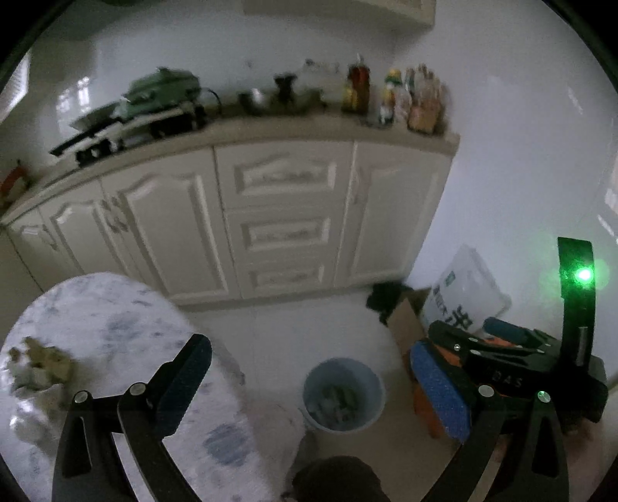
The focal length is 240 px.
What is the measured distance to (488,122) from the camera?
0.506 metres

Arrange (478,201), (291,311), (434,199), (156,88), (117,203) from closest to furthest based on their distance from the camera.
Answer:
(156,88) → (117,203) → (478,201) → (434,199) → (291,311)

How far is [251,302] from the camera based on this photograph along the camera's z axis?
1.095m

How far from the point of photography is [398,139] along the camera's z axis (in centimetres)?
60.9

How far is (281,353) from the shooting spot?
94.7 centimetres

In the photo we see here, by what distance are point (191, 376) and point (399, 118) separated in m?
0.920

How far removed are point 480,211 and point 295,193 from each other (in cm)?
60.6

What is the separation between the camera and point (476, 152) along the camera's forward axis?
23.52 inches

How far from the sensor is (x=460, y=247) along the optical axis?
737 millimetres

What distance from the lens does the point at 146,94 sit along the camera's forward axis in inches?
17.32

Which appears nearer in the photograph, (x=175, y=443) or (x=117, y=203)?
(x=175, y=443)

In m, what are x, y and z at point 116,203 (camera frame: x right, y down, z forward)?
(-0.586, -0.196, 0.554)

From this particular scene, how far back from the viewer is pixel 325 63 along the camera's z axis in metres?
0.822

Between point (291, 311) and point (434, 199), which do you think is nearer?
point (434, 199)

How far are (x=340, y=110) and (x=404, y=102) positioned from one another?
27.3 centimetres

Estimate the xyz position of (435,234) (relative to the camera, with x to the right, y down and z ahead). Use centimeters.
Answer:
(51.4, -13.2, 89.2)

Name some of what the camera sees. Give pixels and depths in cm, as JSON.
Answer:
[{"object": "marble-patterned table", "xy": [116, 332], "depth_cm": 21.0}, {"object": "light blue waste bin", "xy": [344, 396], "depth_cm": 74.3}]

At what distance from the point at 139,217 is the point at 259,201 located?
39.0 centimetres
